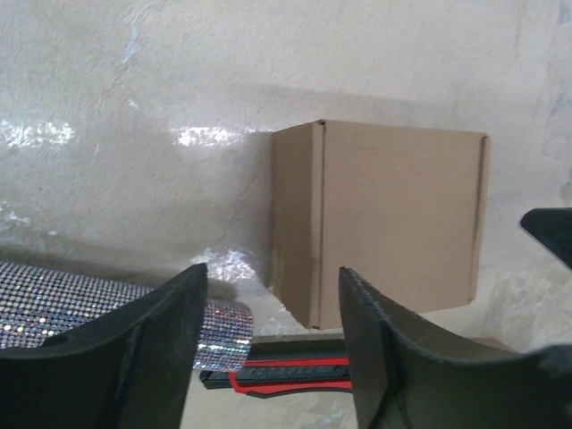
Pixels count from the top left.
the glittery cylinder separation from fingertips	10.1 centimetres
